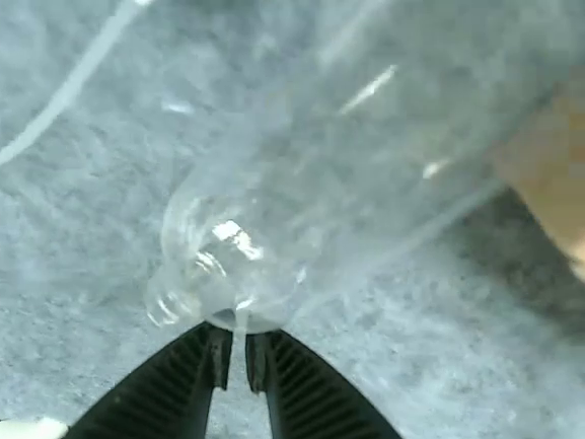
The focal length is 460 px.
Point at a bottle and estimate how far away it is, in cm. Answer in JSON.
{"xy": [358, 159], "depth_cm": 11.4}
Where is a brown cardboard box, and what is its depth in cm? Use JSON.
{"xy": [540, 161], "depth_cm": 8.9}
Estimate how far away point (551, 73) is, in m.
0.098
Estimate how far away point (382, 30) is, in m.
0.098
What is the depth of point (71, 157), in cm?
12.4
